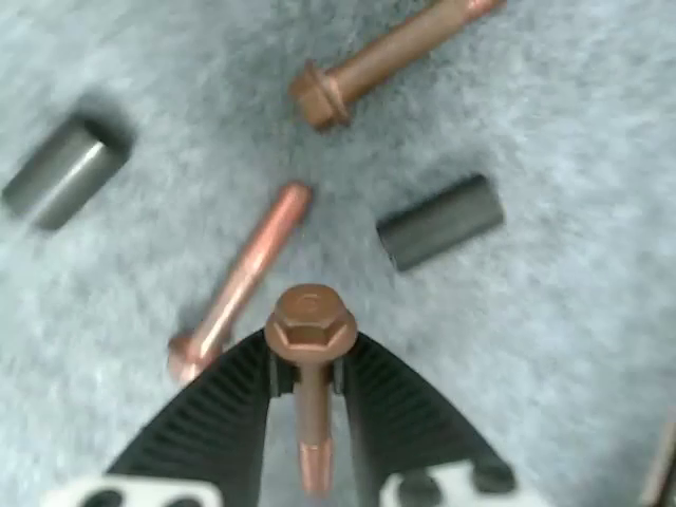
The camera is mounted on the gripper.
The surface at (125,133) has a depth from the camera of 13.8 cm.
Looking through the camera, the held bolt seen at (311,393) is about 11.6 cm away.
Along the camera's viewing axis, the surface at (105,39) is 12.8 cm out.
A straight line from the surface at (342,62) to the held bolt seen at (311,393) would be 8.3 cm long.
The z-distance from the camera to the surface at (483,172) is 14.5 cm.
